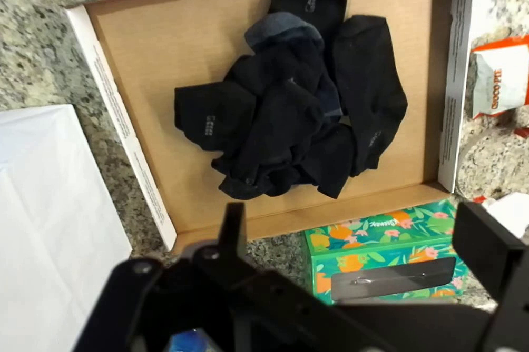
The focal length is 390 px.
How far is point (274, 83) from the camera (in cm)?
42.3
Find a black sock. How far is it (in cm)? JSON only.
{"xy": [312, 6], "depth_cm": 40.1}
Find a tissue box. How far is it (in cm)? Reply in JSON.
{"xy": [382, 257], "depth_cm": 50.8}
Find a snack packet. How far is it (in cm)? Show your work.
Position in the image: (520, 61)
Edges: (509, 38), (522, 105)
Size in pixels = √((522 - 509)² + (105 - 38)²) = 68 px
True size ≈ 8.2 cm
Distance from the camera = focal length × true size / size in pixels = 390 × 8.2 / 68 = 47.0 cm
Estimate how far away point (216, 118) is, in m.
0.439
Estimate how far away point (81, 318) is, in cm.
41.8
